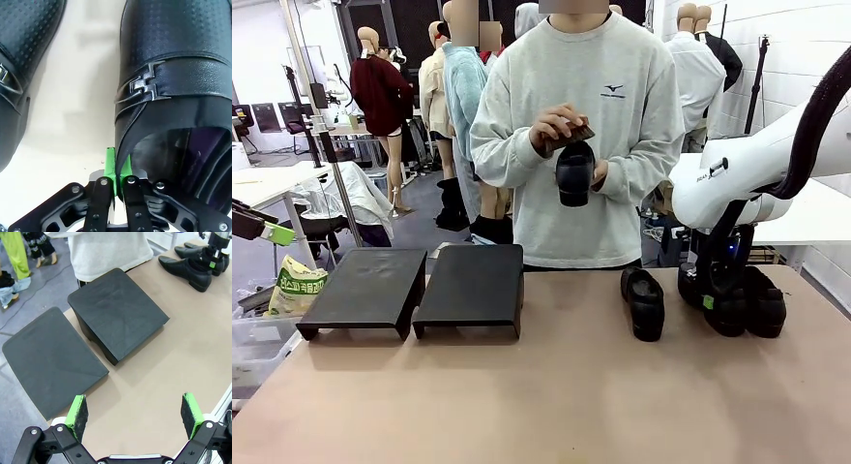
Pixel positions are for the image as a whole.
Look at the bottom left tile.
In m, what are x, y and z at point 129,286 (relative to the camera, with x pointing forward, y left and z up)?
(0.536, -0.042, 0.200)

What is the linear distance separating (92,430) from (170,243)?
2201 millimetres

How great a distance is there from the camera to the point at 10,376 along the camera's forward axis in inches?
57.43

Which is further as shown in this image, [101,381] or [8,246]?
[8,246]

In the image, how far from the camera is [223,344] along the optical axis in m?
0.534

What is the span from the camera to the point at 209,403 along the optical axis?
45.0 cm

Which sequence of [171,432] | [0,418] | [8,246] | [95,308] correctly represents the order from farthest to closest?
[8,246] > [0,418] > [95,308] > [171,432]

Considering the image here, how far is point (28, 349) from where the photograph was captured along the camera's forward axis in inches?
17.39

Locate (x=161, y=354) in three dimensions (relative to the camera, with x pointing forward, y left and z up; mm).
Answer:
(532, -142, -20)

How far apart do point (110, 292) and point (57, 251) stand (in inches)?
95.70

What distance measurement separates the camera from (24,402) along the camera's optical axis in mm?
1342

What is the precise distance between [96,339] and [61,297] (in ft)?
5.161

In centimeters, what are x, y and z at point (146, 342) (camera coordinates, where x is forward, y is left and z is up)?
(55.4, -9.6, 1.6)

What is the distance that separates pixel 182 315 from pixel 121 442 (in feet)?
1.537

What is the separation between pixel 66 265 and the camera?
2136 millimetres

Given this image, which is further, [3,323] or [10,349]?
[3,323]

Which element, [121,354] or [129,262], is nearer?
[121,354]

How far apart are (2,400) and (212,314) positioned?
5.766 ft

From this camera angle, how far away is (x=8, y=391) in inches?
54.90

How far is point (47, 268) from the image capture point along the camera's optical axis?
214.3cm

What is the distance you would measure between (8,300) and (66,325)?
6.214 feet

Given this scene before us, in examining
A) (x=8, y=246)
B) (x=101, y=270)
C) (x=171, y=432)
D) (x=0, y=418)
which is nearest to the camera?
(x=171, y=432)

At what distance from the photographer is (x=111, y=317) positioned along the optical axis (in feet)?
1.641
